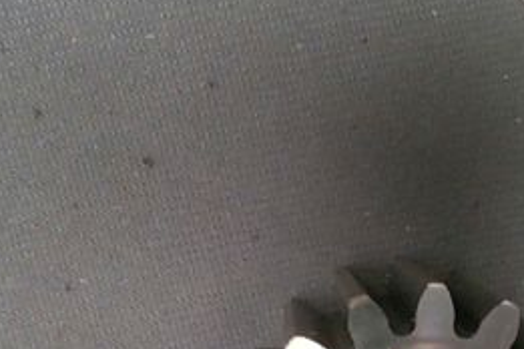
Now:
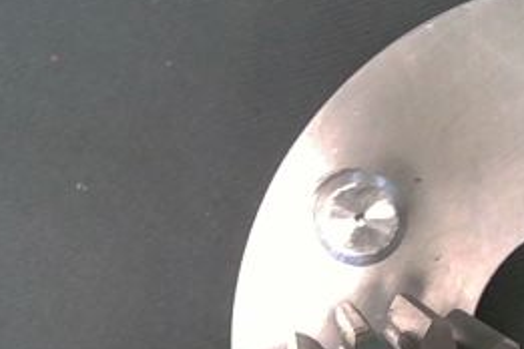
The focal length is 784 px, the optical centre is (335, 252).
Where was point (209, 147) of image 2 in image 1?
out of view
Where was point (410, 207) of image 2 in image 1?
out of view
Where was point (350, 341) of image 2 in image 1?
on the gripper
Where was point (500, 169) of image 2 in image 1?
out of view
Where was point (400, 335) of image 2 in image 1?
on the gripper
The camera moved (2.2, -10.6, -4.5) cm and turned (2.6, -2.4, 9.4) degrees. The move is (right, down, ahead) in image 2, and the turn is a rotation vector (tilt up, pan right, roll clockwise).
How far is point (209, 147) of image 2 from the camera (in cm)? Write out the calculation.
Same point in image 1: out of view, so can't triangulate
Estimated depth ≈ 14.3 cm
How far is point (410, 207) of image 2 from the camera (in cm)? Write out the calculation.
Same point in image 1: out of view, so can't triangulate
Estimated depth ≈ 13.9 cm
